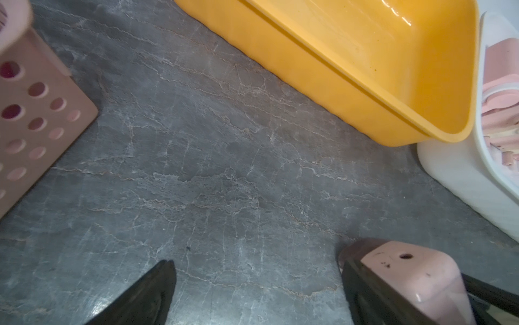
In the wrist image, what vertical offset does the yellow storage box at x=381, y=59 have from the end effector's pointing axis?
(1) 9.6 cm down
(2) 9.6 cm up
2
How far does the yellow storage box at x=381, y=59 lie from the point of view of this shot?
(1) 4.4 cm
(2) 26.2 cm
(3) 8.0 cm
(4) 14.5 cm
2
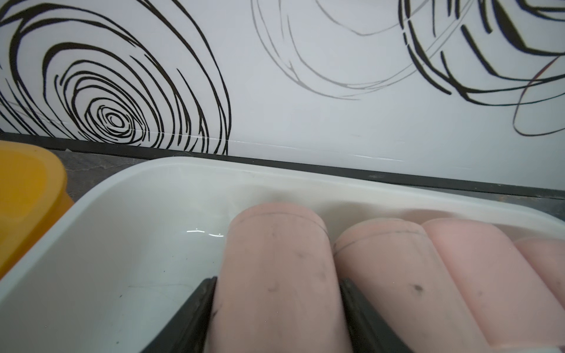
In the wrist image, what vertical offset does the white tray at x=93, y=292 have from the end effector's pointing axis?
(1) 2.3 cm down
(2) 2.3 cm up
1
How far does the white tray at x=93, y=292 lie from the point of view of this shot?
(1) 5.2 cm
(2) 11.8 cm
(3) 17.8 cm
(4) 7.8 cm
2
